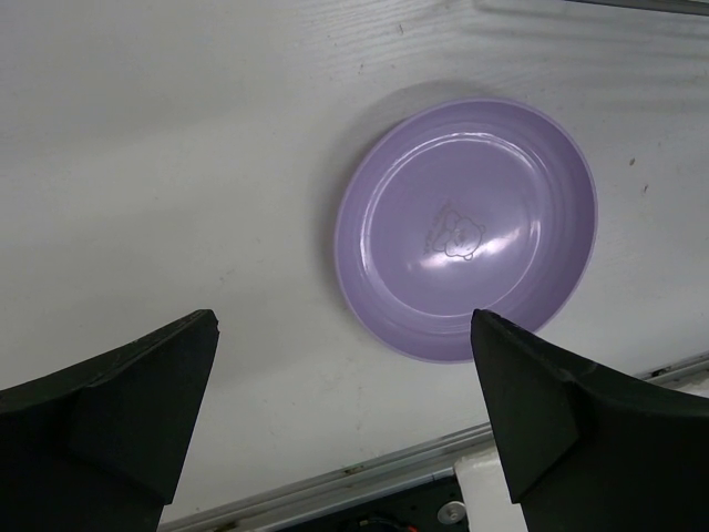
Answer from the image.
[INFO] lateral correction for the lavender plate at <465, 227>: right
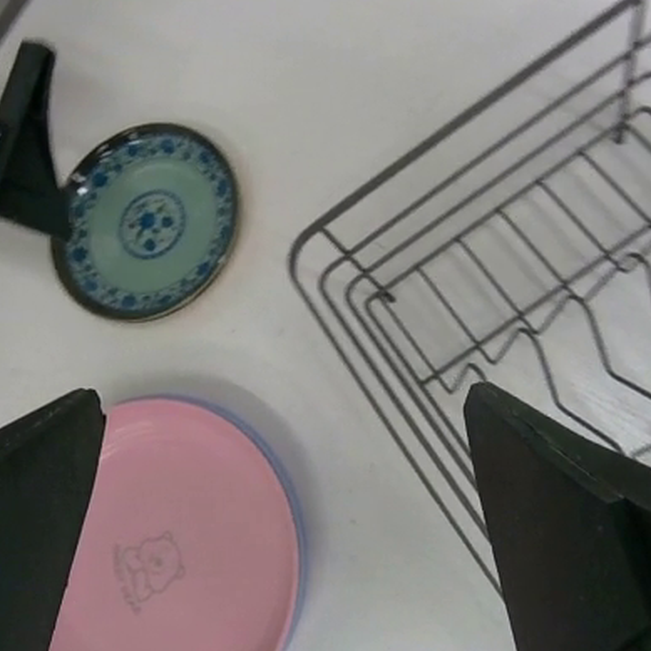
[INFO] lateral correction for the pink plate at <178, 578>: left
